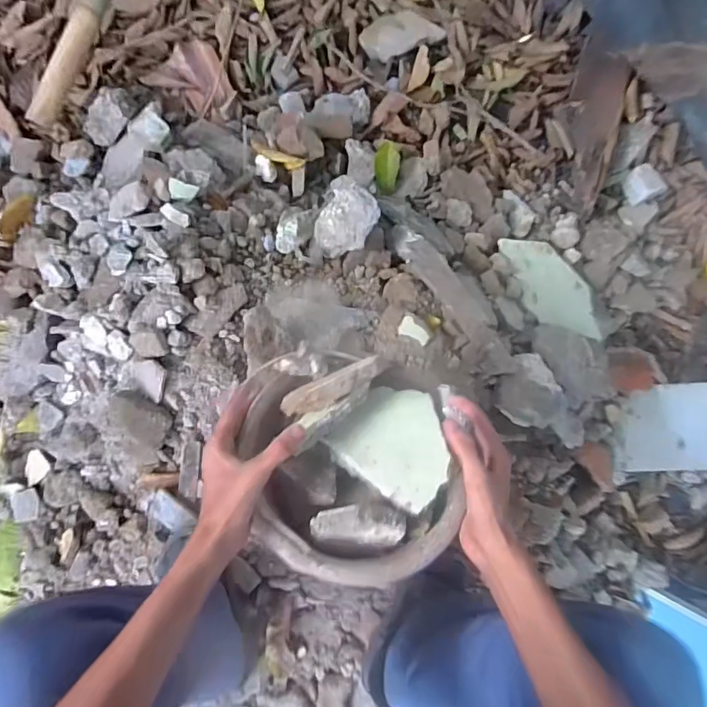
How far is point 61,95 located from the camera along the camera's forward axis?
907mm

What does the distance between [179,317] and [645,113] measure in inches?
41.16

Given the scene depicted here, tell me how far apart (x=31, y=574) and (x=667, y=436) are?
1.301 metres

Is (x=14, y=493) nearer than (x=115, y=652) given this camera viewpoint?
No

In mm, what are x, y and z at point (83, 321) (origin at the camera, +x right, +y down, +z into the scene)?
(-427, -51, 779)

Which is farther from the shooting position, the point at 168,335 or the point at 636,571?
the point at 636,571

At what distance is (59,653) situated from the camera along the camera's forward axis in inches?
16.92

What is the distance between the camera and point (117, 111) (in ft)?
2.996

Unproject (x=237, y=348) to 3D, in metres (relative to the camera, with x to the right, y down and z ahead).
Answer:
(-0.181, -0.008, 0.769)

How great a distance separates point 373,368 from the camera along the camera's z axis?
1.546 feet

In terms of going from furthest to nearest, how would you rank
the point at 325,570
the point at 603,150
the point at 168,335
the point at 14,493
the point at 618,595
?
the point at 618,595 > the point at 603,150 > the point at 14,493 > the point at 168,335 > the point at 325,570

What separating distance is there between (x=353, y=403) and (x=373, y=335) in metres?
0.317

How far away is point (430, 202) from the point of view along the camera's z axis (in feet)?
3.317

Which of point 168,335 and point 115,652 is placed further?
point 168,335

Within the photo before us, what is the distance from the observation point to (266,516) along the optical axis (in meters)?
0.475

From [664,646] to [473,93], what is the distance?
1.069 meters

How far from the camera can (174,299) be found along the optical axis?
0.759 metres

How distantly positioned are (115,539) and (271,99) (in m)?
0.912

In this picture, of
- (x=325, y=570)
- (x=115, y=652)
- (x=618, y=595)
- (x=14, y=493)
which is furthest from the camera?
(x=618, y=595)

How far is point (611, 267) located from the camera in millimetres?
1034

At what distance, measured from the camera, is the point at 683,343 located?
3.770 ft

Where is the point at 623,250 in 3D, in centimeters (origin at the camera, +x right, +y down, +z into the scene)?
(55.9, -21.4, 101.9)

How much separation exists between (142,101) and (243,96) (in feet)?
0.666
